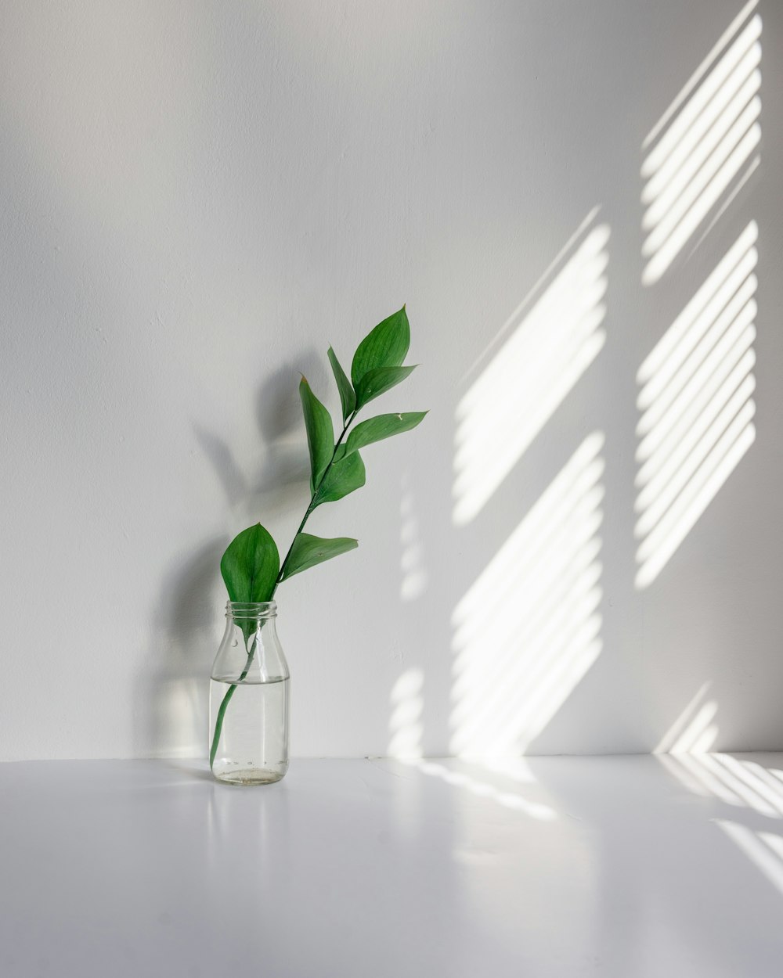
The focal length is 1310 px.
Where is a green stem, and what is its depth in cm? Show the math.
Position in the image: (277, 582)
Opposite edges: (210, 767), (356, 409)
Span in the image = √((356 - 210)² + (767 - 409)²) = 387 px
Real span ≈ 29.6 cm
Distance from the camera = focal length · real span / span in the image = 1310 · 29.6 / 387 = 100.2 cm
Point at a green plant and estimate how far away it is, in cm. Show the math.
Position in the image: (327, 474)
Opposite edges: (210, 764), (405, 314)
Span in the image = √((405 - 210)² + (764 - 314)²) = 490 px
Real span ≈ 38.1 cm
Distance from the camera = focal length · real span / span in the image = 1310 · 38.1 / 490 = 101.9 cm
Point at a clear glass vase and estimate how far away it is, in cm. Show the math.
Position in the image: (249, 699)
Opposite edges: (247, 783), (250, 603)
Span in the image = √((250 - 247)² + (783 - 603)²) = 180 px
Real span ≈ 13.9 cm
Distance from the camera = focal length · real span / span in the image = 1310 · 13.9 / 180 = 101.2 cm
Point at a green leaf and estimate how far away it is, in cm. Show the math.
Position in the image: (316, 433)
Opposite edges: (304, 378), (314, 490)
Span in the image = √((314 - 304)² + (490 - 378)²) = 112 px
Real span ≈ 8.8 cm
Distance from the camera = focal length · real span / span in the image = 1310 · 8.8 / 112 = 102.9 cm
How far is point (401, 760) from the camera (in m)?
1.07
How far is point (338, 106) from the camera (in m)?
1.05
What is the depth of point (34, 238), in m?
1.02
